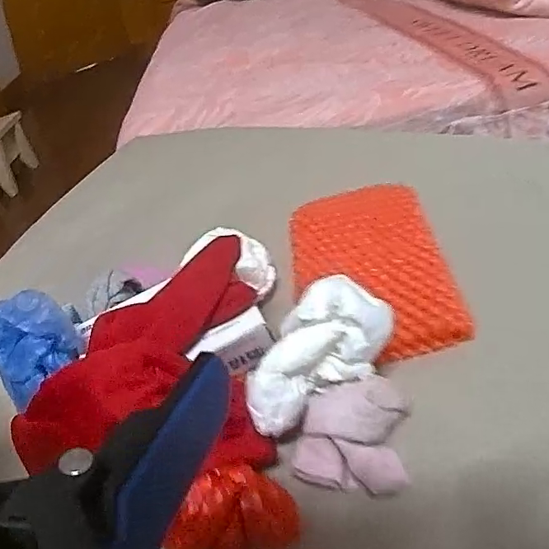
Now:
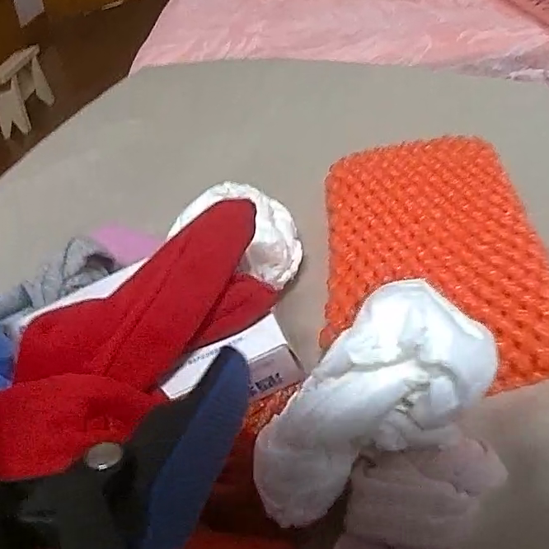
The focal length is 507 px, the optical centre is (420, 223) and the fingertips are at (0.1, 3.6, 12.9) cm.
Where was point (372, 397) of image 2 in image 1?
[315, 343]
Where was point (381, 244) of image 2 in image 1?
[328, 264]
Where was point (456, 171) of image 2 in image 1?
[382, 210]
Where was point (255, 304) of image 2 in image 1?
[244, 299]
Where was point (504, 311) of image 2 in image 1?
[412, 301]
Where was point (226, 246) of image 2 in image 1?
[222, 265]
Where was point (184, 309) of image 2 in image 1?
[198, 305]
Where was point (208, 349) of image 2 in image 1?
[215, 329]
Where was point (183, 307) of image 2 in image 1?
[198, 304]
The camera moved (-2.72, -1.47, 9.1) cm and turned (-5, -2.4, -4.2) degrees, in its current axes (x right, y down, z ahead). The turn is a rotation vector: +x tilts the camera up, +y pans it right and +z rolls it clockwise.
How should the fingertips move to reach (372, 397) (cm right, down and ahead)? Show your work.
In image 1: (315, 343)
Lens distortion: small
Without the rotation = (315, 343) rotated by (5, 2.4, 4.2) degrees = (332, 289)
Disparity in y = 289 - 397 = -108 px
Pixels from centre = 289 - 223 = 66 px
Depth = (focal length * move down - pixels from centre * move ahead) / disparity = (507 * (-1.47) - 66 * 9.1) / (-108) = (-745.29 - 600.6) / (-108) = -1345.89 / (-108) = 12.5 cm
Right of the camera: about -1.2 cm
Down from the camera: about 4.5 cm
From the fingertips = (right, down, depth) - fingertips = (-1.2, 4.5, 12.5) - (0.1, 3.6, 12.9) = (-1.3, 0.9, -0.4) cm
Between the fingers? yes
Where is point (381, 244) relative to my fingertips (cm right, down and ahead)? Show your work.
In image 1: (328, 264)
Lens distortion: small
Without the rotation = (328, 264) rotated by (5, 2.4, 4.2) degrees = (349, 214)
Disparity in x = 349 - 381 = -32 px
Pixels from centre = 349 - 420 = -71 px
Depth = (focal length * move right - pixels from centre * move ahead) / disparity = (507 * (-2.72) - (-71) * 9.1) / (-32) = (-1379.04 - (-646.1)) / (-32) = -732.94 / (-32) = 22.9 cm
Right of the camera = (x - centre x) * depth / focal length = (381 - 420) * 22.9 / 507 = -1.8 cm
Down from the camera = (y - centre y) * depth / focal length = (244 - 223) * 22.9 / 507 = 0.9 cm
From the fingertips = (right, down, depth) - fingertips = (-1.8, 0.9, 22.9) - (0.1, 3.6, 12.9) = (-1.9, -2.7, 10.0) cm
Between the fingers? no
